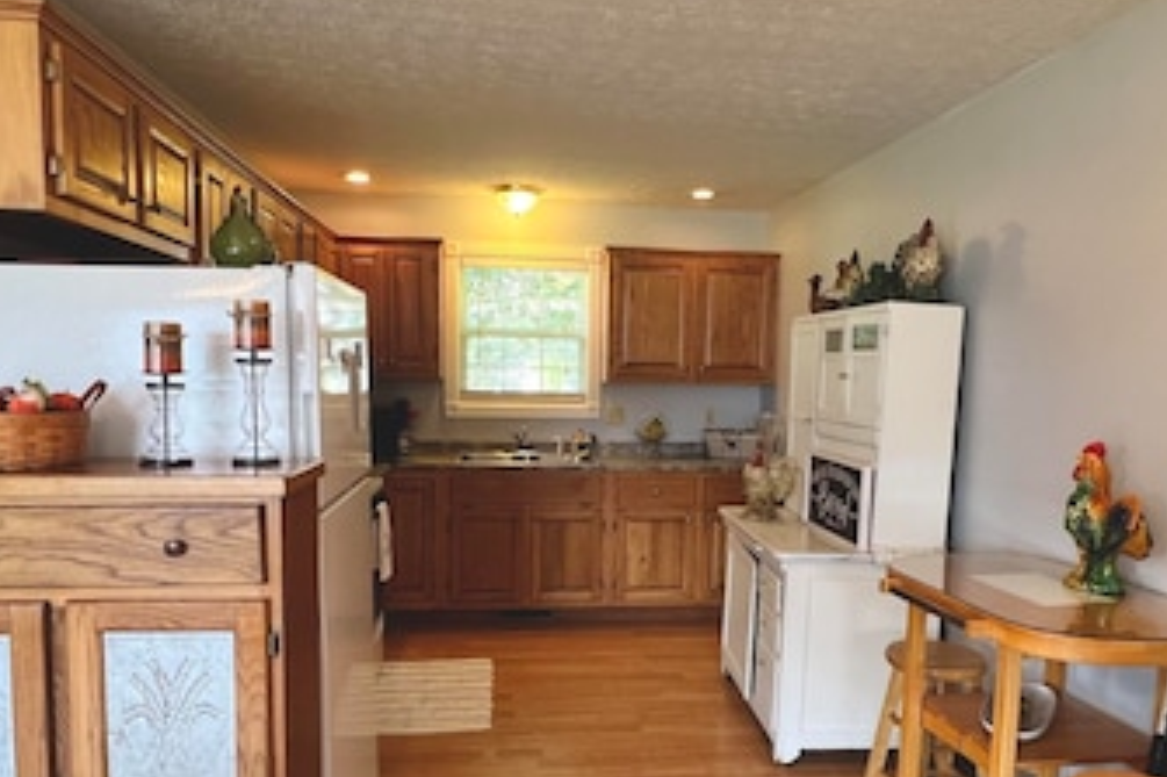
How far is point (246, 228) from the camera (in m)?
2.129
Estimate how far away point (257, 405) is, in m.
2.029
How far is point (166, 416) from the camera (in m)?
1.986
